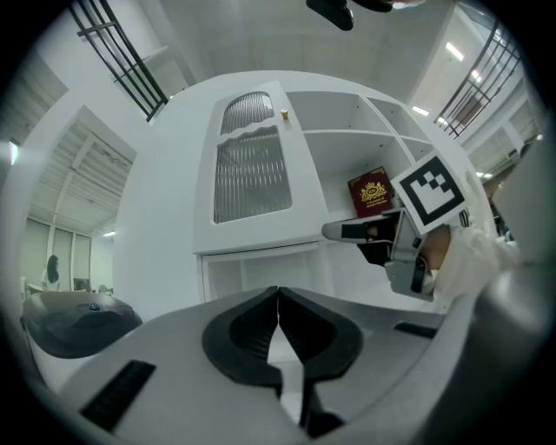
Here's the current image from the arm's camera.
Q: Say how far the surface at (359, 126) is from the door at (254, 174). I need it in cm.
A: It comes to 65.9 cm.
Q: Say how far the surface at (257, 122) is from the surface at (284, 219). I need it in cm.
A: It comes to 33.2 cm.
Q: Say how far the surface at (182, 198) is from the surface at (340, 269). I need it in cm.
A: It comes to 84.0 cm.
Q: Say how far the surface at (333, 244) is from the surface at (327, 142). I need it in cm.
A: It comes to 38.5 cm.
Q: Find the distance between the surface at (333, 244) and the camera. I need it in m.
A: It's roughly 0.504 m from the lens.
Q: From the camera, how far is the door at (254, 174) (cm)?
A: Estimated at 31.5 cm.
